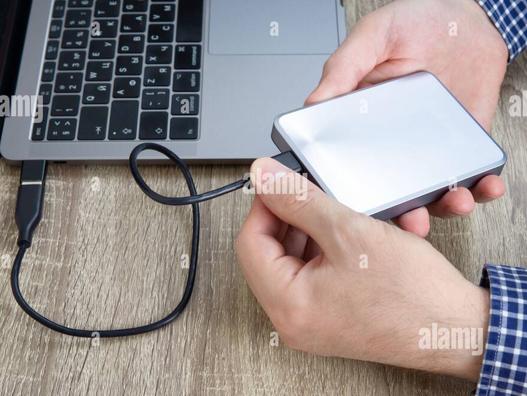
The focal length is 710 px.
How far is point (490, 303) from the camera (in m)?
0.439
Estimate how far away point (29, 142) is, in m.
0.510
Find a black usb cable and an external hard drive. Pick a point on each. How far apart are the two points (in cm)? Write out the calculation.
Black usb cable: pixel (34, 216), depth ≈ 49.0 cm
External hard drive: pixel (390, 146), depth ≈ 46.5 cm
Gap in the image plane ≈ 24.8 cm
Depth gap = 49.0 - 46.5 = 2.5 cm
Distance = √(gap in the image plane² + depth gap²) = √(24.8² + 2.5²) = 24.9 cm
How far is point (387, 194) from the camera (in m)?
0.448
